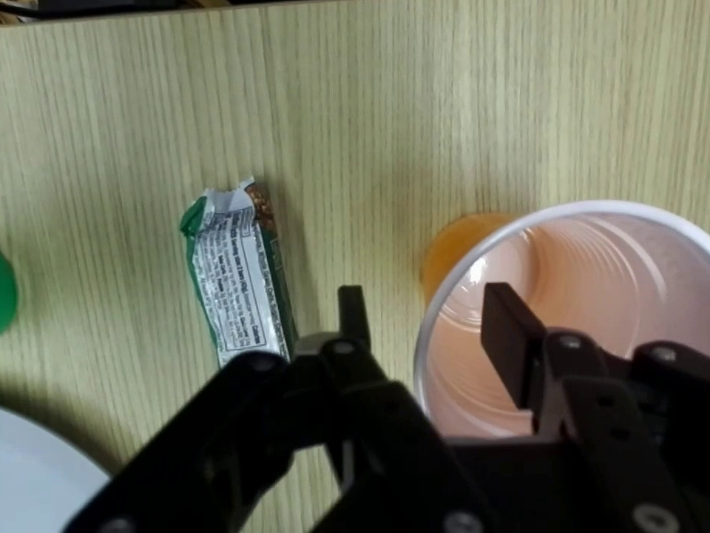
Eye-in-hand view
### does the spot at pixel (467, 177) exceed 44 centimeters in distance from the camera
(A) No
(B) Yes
A

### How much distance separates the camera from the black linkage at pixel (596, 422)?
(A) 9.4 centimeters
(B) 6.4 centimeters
A

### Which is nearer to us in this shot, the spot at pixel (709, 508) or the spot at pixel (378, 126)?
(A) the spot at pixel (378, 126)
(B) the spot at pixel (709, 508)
B

